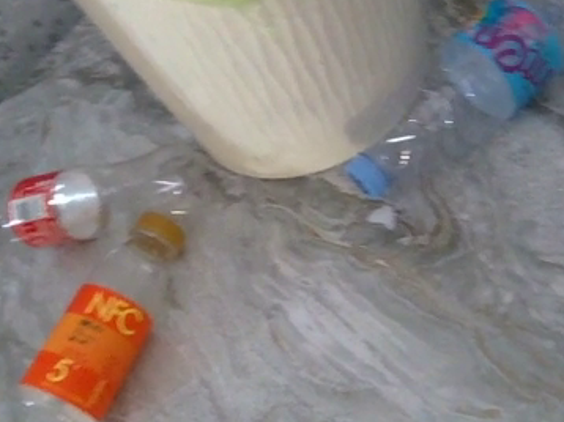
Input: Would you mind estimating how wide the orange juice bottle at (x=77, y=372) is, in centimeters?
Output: Probably around 5.6 cm.
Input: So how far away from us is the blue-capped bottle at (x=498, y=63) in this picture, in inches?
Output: Its depth is about 16.0 in.
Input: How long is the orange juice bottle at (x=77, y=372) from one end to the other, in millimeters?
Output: It's about 155 mm long.
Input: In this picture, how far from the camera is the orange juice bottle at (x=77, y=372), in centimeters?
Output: 38.2 cm or so.
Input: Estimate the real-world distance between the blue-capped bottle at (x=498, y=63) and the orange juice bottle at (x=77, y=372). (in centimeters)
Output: Close to 33.6 cm.
